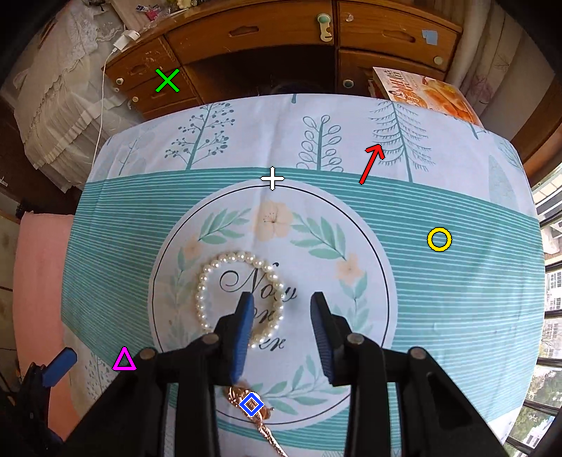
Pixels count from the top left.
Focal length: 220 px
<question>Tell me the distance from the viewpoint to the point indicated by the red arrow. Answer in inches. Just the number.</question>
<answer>6.5</answer>
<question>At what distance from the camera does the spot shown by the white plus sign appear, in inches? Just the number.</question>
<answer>6.8</answer>
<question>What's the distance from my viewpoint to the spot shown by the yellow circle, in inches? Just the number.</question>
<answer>5.4</answer>
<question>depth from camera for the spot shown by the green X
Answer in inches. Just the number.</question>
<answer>20.7</answer>
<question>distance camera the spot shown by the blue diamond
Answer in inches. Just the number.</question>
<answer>4.9</answer>
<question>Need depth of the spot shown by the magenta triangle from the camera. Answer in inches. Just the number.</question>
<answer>6.1</answer>
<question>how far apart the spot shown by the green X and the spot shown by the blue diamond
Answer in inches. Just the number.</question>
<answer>35.5</answer>
